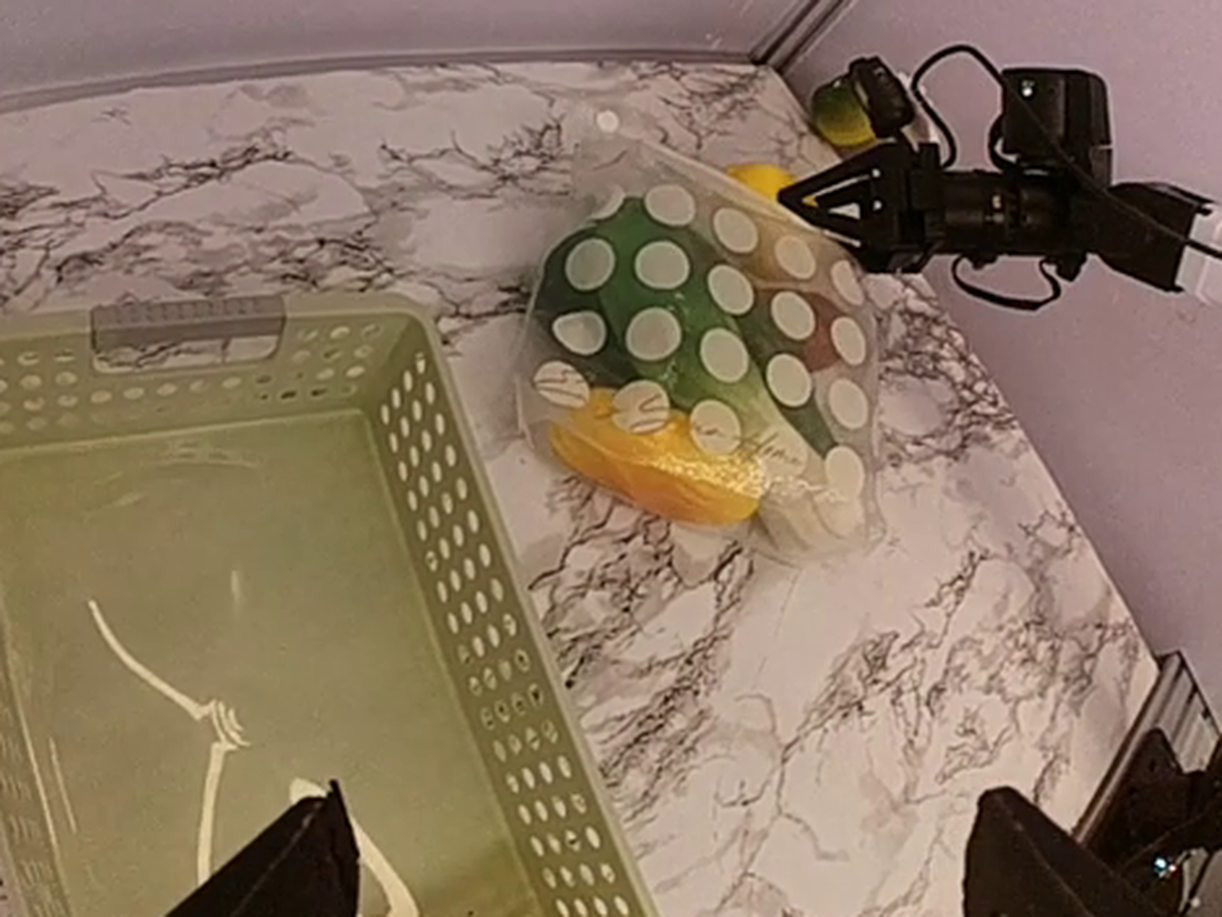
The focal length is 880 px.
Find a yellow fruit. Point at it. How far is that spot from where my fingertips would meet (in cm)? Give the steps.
Where the fingertips would meet: at (658, 847), depth: about 9.3 cm
Yellow fruit: at (660, 470), depth: about 44.2 cm
Forward = object depth - fingertip depth = 44.2 - 9.3 = 34.9 cm
Right of the fingertips: about 0.4 cm
Down from the fingertips: about -1.3 cm
Total distance = sqrt(forward^2 + right^2 + down^2) = sqrt(34.9^2 + 0.4^2 + (-1.3)^2) = 34.9 cm
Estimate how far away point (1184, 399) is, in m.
0.67
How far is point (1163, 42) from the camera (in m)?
0.61
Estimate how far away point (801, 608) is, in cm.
50.7
